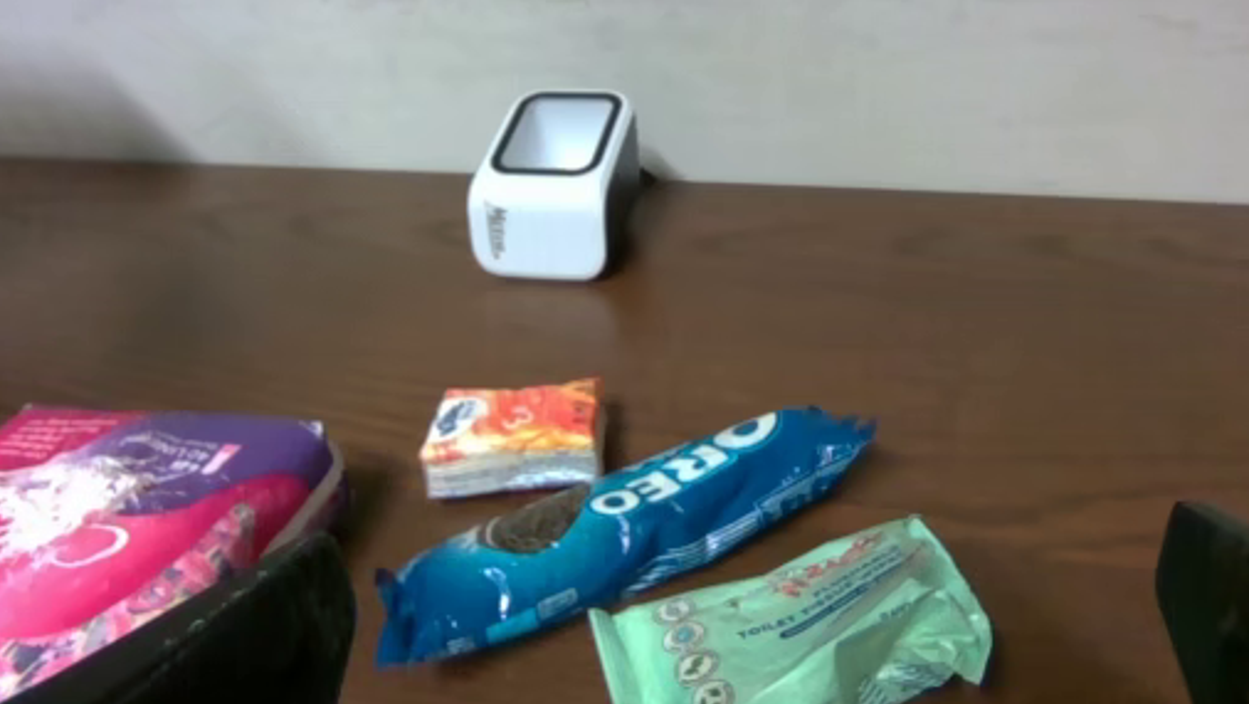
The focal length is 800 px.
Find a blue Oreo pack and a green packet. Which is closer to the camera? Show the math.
Blue Oreo pack: at (509, 576), depth ≈ 26.6 cm
Green packet: at (773, 658), depth ≈ 23.5 cm
Compare the depths: 23.5 < 26.6
Answer: green packet
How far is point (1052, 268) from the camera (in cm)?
49.5
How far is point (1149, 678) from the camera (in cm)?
26.0
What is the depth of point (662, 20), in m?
0.573
